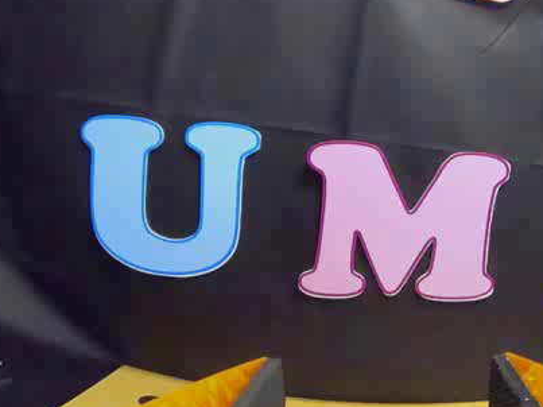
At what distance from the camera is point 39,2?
0.72 metres

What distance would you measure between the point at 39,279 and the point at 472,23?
1002 millimetres

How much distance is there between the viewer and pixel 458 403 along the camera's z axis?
753 millimetres

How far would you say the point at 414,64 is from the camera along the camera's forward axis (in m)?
0.64

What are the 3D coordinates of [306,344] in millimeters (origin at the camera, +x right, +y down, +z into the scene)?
(51, 290, 747)

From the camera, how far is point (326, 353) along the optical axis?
74.5cm

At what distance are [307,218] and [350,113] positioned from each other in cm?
20.6

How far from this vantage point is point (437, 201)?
673mm

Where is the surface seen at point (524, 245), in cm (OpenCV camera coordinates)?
(42.9, 9.4, 64.7)

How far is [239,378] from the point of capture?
0.402 feet

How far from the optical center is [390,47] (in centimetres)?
63.8

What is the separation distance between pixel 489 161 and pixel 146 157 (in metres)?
0.58

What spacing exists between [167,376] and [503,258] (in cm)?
71.5

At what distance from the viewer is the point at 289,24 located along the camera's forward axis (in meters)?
0.65

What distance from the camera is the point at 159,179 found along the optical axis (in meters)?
0.71

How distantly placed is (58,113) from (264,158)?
0.41 metres

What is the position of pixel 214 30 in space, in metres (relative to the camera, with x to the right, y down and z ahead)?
(-0.109, -0.320, 0.668)

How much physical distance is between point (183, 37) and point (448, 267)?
633mm
